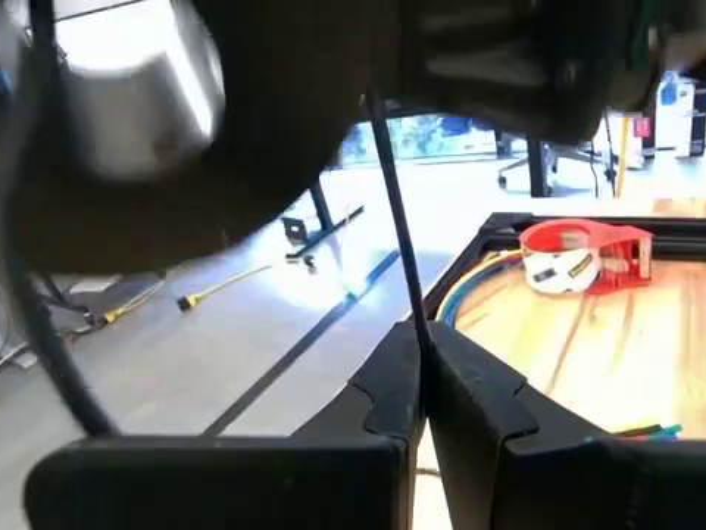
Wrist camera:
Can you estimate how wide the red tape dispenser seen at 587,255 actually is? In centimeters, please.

8.0 centimeters

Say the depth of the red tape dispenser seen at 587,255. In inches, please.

19.9 inches

